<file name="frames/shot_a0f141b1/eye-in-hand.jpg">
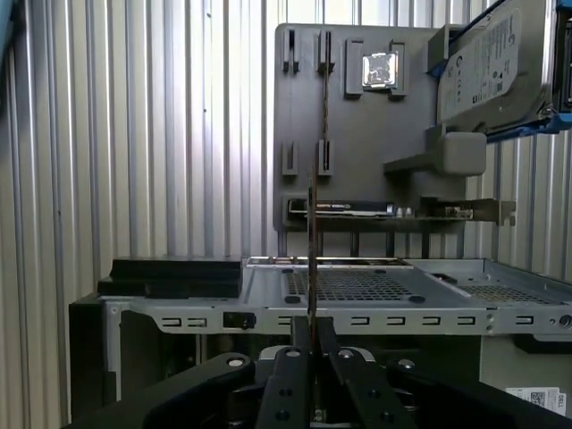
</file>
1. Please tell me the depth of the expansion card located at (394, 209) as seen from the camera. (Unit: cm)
About 30.7 centimeters from the camera.
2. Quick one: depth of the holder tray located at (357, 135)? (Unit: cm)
Roughly 36.8 centimeters from the viewpoint.
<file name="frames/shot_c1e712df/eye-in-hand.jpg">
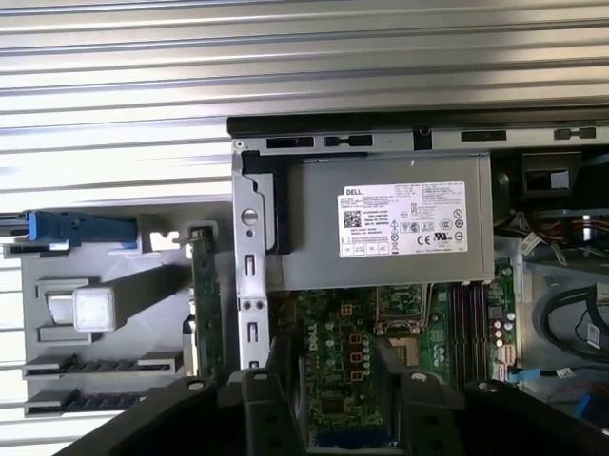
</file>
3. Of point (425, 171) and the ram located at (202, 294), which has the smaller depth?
Point (425, 171) is in front.
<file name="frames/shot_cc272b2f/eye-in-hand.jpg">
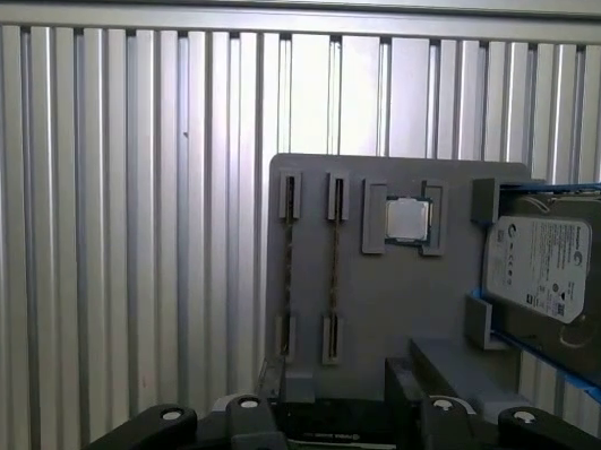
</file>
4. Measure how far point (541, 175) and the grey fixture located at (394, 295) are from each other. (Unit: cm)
Roughly 15.5 centimeters in a straight line.
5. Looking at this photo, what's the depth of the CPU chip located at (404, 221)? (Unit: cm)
Close to 34.4 centimeters.
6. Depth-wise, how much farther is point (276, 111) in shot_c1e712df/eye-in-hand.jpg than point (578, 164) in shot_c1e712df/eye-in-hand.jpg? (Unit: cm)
15.1 centimeters behind.
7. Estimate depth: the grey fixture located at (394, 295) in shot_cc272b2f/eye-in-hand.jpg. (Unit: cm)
I'd say 35.4 centimeters.
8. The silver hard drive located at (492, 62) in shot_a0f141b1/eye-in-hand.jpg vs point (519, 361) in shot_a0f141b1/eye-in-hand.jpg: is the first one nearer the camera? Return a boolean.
false
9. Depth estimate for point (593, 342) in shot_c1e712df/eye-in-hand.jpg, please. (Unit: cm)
Estimated at 37.5 centimeters.
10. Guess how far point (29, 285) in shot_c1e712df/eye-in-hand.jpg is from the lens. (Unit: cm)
The camera is 37.1 centimeters from point (29, 285) in shot_c1e712df/eye-in-hand.jpg.
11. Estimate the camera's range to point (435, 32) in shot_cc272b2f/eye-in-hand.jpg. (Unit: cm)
Its depth is about 35.0 centimeters.
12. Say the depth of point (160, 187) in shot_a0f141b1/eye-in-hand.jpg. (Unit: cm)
Roughly 37.2 centimeters.
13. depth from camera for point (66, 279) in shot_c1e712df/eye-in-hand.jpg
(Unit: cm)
Close to 36.3 centimeters.
